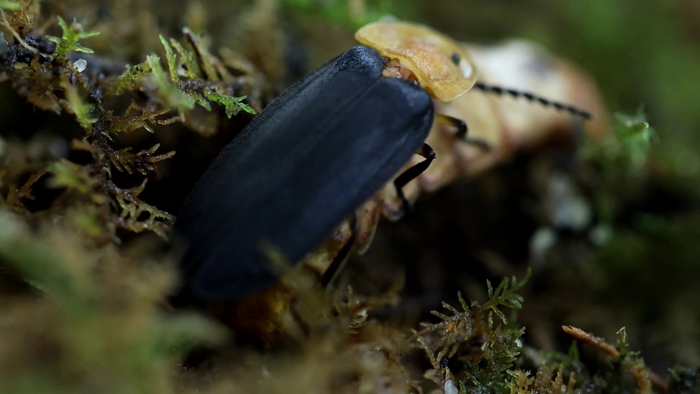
What depth would a depth sensor at the camera report for the black beetle at <320, 157>? 3.0 centimetres.
Is the spot at pixel <695, 243> out past 2.2 centimetres from the camera? Yes.
Please determine how far apart the spot at pixel <665, 195> and the black beetle at <320, 157> are. 2.5 centimetres.
